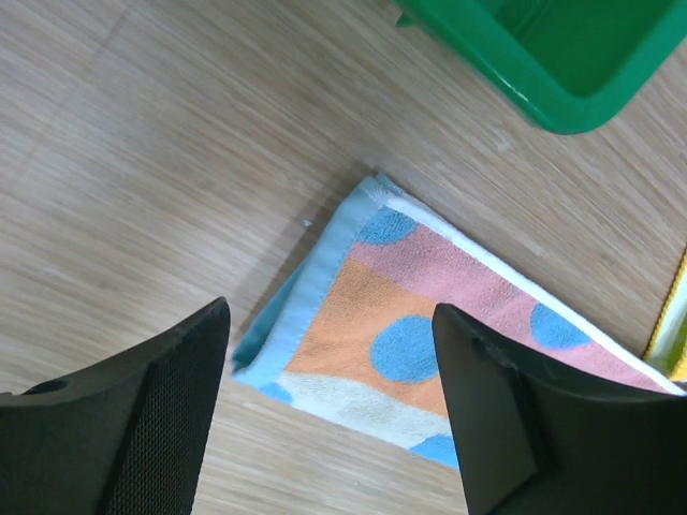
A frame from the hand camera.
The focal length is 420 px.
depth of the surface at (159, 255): 19.4 cm
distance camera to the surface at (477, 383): 10.4 cm
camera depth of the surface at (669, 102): 19.3 cm
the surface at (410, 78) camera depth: 17.4 cm
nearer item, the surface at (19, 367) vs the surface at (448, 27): The surface at (448, 27)
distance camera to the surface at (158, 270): 19.7 cm
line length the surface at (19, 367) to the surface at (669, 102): 34.0 cm
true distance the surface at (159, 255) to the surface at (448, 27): 15.2 cm
